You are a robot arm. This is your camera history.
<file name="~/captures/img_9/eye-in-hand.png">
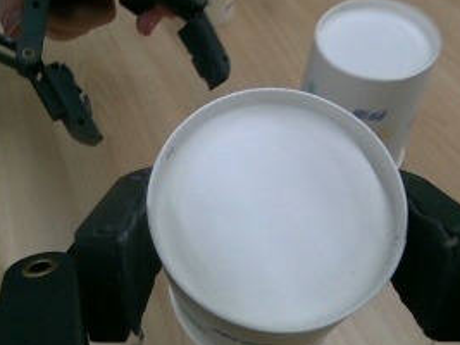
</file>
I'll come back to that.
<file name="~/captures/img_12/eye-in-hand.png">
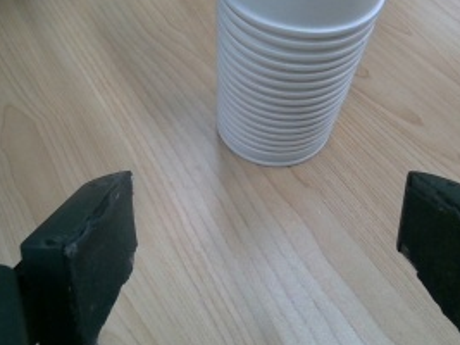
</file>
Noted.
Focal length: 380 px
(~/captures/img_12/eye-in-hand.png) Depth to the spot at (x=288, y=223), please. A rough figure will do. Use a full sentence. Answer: Along the camera's viewing axis, the spot at (x=288, y=223) is 204 millimetres out.
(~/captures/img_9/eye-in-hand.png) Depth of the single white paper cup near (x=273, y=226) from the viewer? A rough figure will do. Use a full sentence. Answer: The single white paper cup near (x=273, y=226) lies at roughly 72 millimetres from the camera.
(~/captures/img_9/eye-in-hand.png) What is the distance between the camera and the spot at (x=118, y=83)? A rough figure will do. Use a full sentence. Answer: The spot at (x=118, y=83) has a depth from the camera of 404 millimetres.
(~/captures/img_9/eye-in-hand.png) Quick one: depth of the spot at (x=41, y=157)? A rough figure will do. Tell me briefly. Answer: The depth of the spot at (x=41, y=157) is 364 millimetres.
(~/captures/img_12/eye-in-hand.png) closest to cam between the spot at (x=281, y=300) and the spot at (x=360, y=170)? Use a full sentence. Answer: Measured from the camera, the closer of the spot at (x=281, y=300) and the spot at (x=360, y=170) is the spot at (x=281, y=300).
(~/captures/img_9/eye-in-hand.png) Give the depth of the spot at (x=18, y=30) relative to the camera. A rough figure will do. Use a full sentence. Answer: The range from the camera to the spot at (x=18, y=30) is 181 millimetres.
